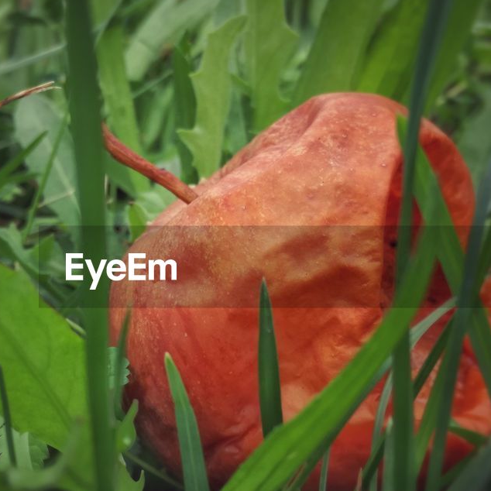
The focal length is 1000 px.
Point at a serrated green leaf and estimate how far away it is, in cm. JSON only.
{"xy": [264, 32], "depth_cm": 22.6}
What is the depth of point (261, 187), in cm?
16.2
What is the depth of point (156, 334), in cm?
16.3
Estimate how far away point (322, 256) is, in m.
0.158
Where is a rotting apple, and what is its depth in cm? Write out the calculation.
Location: (301, 277)
Endpoints: (152, 447), (432, 125)
Span in the image = √((432 − 152)² + (447 − 125)²) = 427 px
Actual span ≈ 6.9 cm
Distance = focal length × actual span ÷ span in the image = 1000 × 6.9 ÷ 427 = 16.2 cm
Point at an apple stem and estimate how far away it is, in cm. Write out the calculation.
Location: (147, 167)
Endpoints: (101, 132), (193, 200)
Span in the image = √((193 − 101)² + (200 − 132)²) = 114 px
Actual span ≈ 2.0 cm
Distance = focal length × actual span ÷ span in the image = 1000 × 2.0 ÷ 114 = 17.5 cm
